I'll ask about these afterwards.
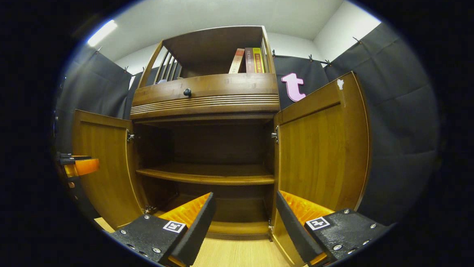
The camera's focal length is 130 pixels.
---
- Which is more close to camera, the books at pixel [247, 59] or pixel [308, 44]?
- the books at pixel [247, 59]
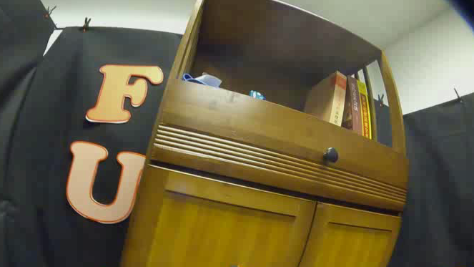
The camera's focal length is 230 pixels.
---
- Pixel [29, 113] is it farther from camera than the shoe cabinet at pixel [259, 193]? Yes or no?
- yes
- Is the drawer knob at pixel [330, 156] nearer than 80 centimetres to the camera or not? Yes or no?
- yes
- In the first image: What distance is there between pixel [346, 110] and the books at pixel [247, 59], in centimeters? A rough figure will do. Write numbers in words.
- sixty-one centimetres
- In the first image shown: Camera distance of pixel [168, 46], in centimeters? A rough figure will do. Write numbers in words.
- fifty-seven centimetres
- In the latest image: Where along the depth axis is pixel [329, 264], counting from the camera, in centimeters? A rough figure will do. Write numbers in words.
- thirty-five centimetres
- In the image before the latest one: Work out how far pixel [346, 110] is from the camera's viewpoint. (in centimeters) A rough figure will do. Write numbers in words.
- eleven centimetres
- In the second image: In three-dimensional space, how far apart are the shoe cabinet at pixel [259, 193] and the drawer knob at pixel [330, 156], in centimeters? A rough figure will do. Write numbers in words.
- fifteen centimetres
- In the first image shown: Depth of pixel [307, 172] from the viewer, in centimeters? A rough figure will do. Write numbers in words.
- twenty-one centimetres
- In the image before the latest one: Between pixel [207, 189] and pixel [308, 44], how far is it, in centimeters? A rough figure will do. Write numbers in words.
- two hundred seventy-three centimetres
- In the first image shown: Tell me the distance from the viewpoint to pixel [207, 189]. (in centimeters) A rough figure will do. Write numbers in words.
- seventy-eight centimetres
